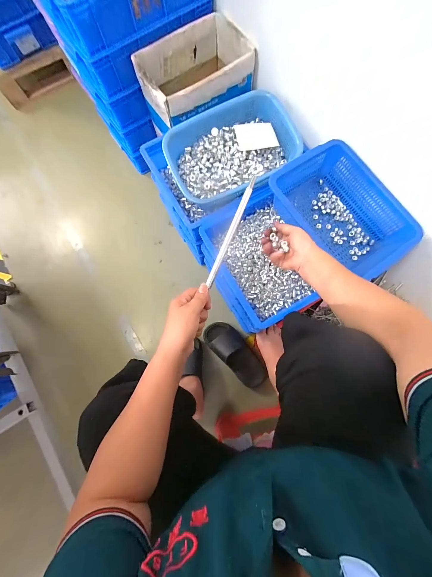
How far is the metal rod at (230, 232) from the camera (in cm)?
38.9
